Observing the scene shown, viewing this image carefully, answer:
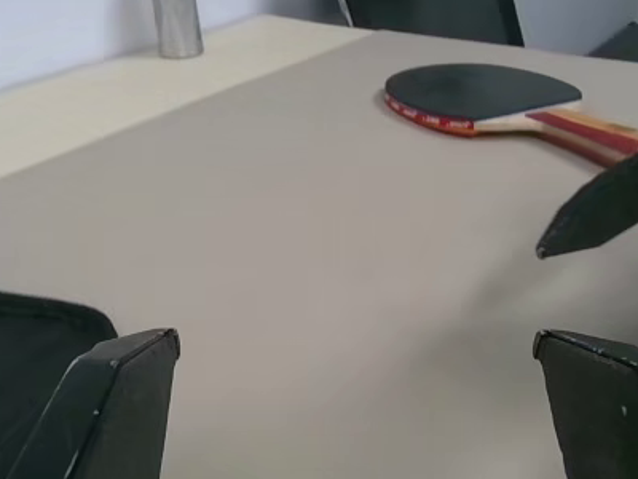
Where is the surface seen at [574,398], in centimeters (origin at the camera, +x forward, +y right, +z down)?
(9.0, 3.7, 2.3)

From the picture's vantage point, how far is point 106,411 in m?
0.07

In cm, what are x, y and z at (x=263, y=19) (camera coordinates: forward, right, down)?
(86.4, -7.4, -29.1)

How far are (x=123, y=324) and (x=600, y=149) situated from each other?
1.077ft

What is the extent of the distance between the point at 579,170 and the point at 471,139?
0.274 ft

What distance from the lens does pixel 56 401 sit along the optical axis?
0.223 feet

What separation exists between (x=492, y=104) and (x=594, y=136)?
0.313ft

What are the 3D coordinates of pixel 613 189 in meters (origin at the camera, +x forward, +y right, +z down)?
(0.232, 0.107, -0.018)

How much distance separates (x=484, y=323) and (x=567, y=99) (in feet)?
0.95

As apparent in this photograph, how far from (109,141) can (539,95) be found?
0.34 m

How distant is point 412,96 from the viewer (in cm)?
53.5

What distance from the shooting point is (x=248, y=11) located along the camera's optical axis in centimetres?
87.7

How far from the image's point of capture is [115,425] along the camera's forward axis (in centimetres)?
6.8

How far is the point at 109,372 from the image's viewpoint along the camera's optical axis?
2.88 inches

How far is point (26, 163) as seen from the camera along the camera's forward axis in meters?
0.47

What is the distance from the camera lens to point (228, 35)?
79.8 centimetres

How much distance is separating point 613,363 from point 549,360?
2.1 centimetres

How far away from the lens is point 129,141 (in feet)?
1.62
